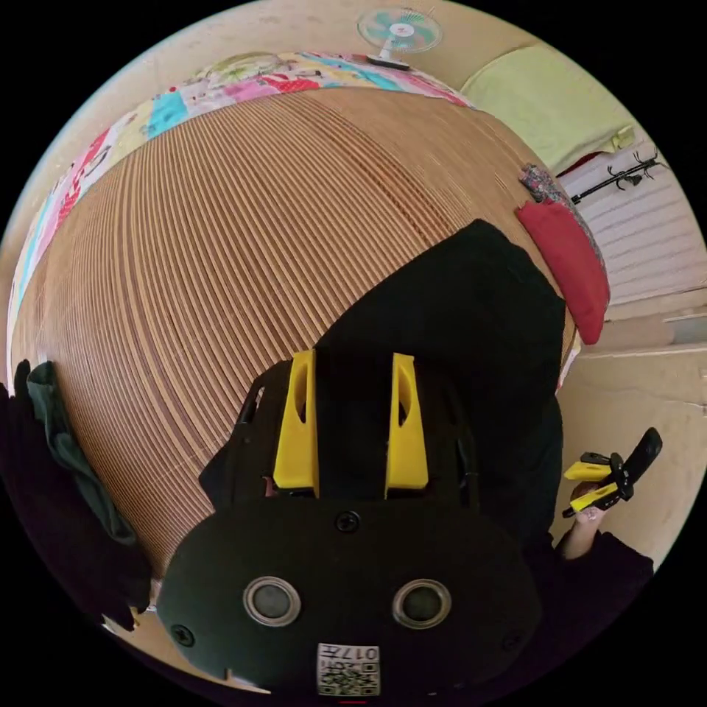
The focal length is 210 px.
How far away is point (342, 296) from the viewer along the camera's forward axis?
164mm

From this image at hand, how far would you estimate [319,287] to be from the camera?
0.159 m

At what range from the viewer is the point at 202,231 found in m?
0.138

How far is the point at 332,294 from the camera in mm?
162

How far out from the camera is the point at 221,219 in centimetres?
14.2
